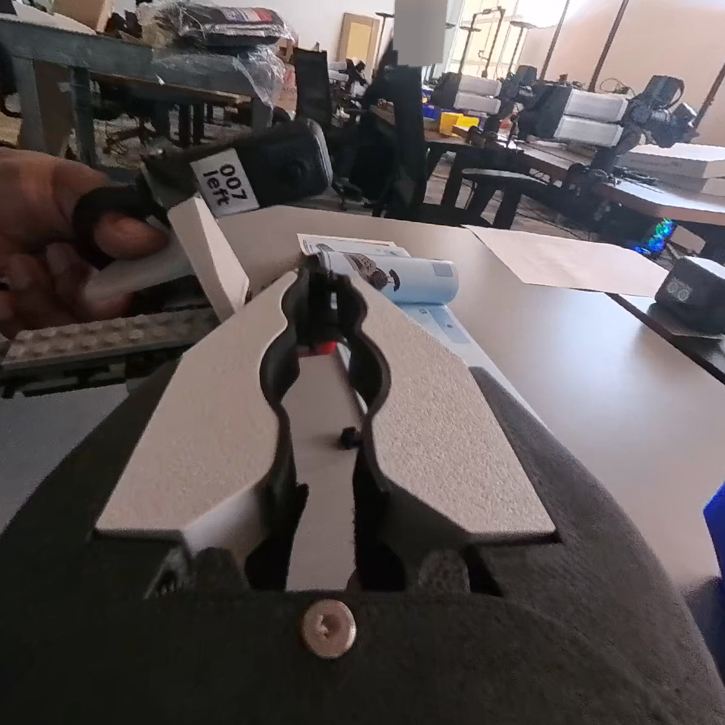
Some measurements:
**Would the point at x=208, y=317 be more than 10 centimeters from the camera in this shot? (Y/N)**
Y

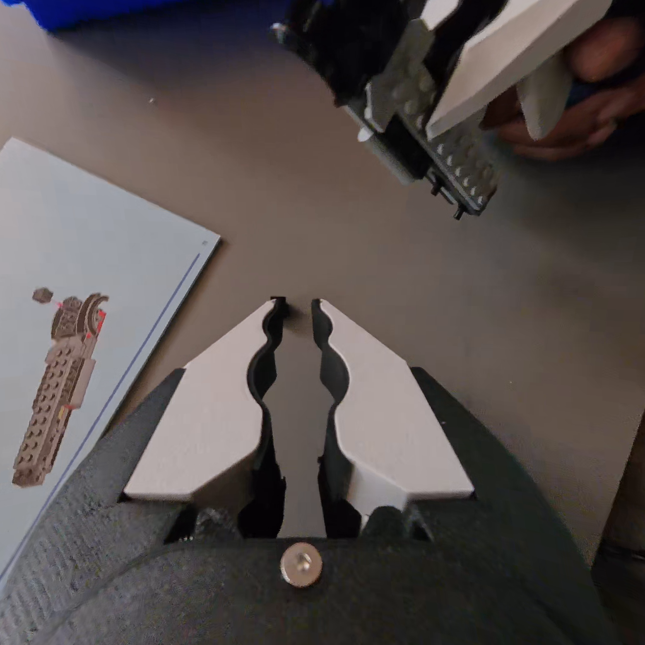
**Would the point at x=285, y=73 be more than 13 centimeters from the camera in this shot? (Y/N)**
Y

